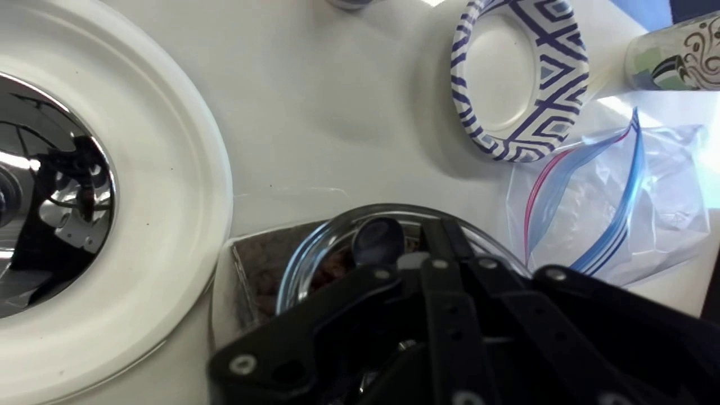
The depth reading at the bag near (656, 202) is 359 mm.
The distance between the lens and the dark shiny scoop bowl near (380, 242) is 196 mm.
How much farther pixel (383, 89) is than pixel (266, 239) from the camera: 102 mm.
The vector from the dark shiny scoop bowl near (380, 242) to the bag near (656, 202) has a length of 296 mm.
